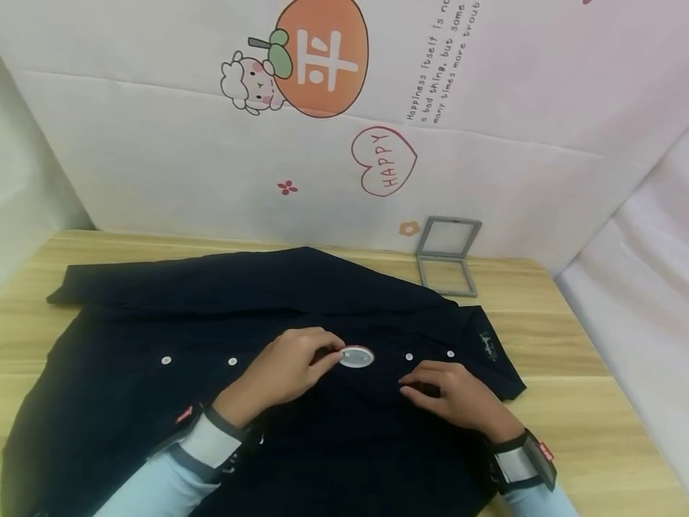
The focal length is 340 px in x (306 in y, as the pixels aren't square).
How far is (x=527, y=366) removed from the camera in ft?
1.919

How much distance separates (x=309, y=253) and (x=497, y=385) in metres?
0.428

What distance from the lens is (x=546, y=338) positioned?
0.633 m

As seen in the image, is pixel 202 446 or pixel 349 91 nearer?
pixel 202 446

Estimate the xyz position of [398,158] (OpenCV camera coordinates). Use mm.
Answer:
(90, -185, 563)

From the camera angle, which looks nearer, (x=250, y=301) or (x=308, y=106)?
(x=308, y=106)

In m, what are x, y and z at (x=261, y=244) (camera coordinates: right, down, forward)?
(-0.165, -0.031, 0.685)

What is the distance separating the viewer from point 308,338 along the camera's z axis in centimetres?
37.6

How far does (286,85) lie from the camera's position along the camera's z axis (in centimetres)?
47.7

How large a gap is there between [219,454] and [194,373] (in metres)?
0.204

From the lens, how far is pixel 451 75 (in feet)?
1.527

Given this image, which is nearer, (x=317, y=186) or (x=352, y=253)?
(x=317, y=186)

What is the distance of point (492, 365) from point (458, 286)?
0.623ft

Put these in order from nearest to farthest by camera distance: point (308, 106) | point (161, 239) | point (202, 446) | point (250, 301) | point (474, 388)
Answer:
point (202, 446), point (474, 388), point (308, 106), point (250, 301), point (161, 239)

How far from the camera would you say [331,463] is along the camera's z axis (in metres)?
0.412

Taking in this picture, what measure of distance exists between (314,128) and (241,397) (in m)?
0.422

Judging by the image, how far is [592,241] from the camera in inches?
27.00

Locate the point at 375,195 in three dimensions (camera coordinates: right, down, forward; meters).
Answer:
(0.057, -0.129, 0.625)

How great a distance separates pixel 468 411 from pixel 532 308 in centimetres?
37.8

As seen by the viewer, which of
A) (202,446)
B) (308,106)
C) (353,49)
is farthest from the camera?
(308,106)

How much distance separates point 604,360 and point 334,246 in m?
0.568

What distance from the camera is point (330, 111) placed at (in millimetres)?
506

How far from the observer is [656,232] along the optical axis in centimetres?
56.3
